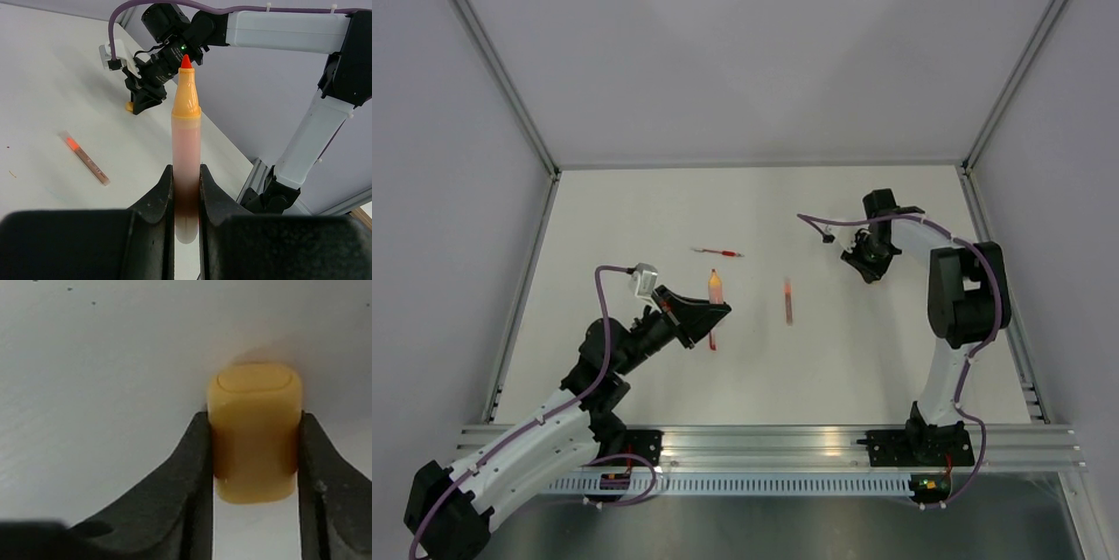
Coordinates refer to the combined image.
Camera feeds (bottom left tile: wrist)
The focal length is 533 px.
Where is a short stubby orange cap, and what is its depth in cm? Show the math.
Location: (255, 437)
Edge pixels: (254, 362), (254, 503)
Apparent size = 503 - 362 = 141 px
Physical size ≈ 3.7 cm
Depth = focal length × physical size / apparent size = 533 × 3.7 / 141 = 14.0 cm
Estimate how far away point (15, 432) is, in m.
0.148
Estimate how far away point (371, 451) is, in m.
0.169
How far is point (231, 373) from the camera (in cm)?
13.7
